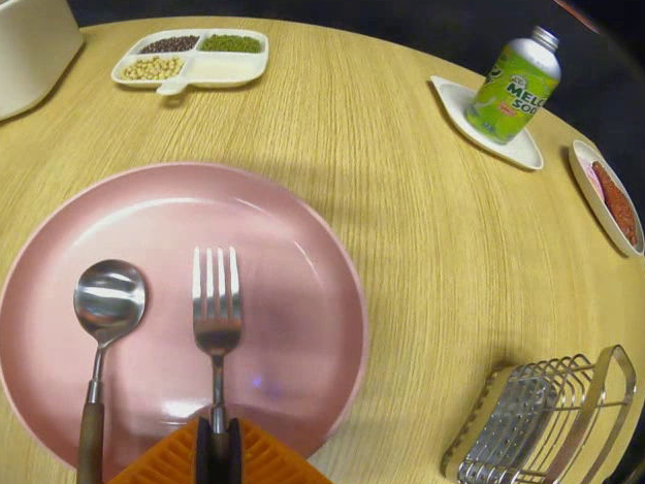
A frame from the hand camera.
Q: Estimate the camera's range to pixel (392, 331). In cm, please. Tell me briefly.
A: Estimated at 19.7 cm.
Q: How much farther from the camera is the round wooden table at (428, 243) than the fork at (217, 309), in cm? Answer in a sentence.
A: The round wooden table at (428, 243) is 7.1 cm farther back.
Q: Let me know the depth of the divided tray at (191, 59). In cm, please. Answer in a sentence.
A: It's roughly 28.6 cm from the lens.
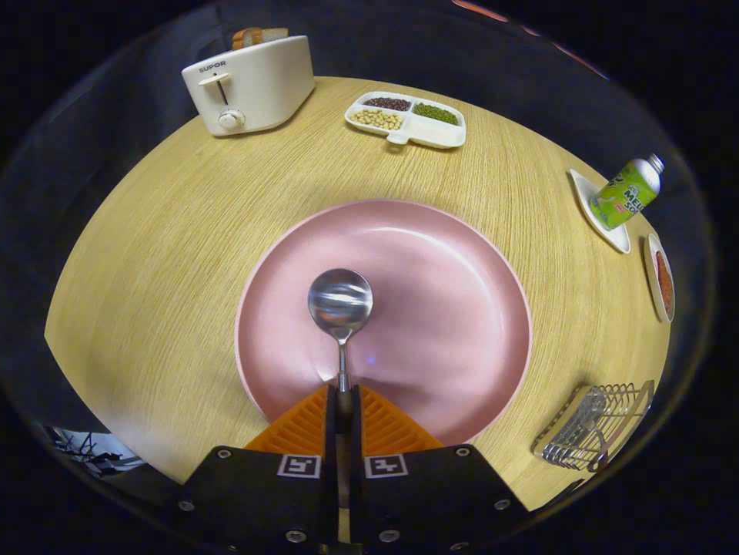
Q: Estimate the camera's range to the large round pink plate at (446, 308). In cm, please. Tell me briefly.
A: Estimated at 17.5 cm.
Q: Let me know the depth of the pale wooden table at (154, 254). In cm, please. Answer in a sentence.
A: It's roughly 18.3 cm from the lens.
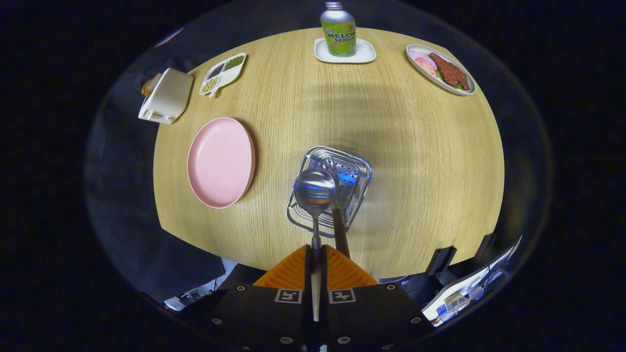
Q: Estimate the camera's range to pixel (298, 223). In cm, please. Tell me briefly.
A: Estimated at 27.5 cm.
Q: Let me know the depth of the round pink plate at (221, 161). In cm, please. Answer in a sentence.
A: It's roughly 29.1 cm from the lens.
